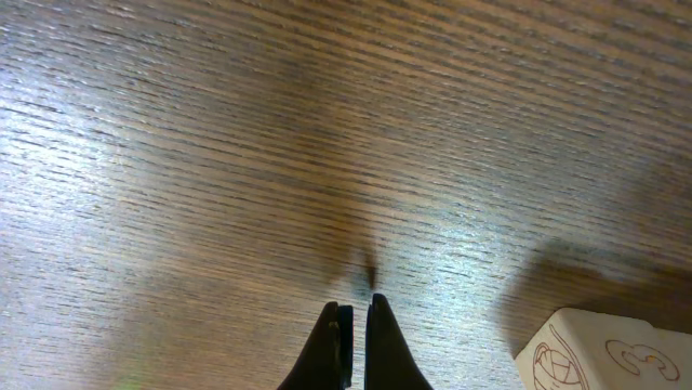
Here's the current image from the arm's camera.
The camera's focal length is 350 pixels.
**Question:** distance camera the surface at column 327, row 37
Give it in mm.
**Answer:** 65 mm

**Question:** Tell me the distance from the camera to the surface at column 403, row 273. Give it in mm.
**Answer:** 97 mm

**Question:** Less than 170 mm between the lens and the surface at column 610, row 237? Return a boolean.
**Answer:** True

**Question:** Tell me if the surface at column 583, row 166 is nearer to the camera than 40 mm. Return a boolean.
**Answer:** False

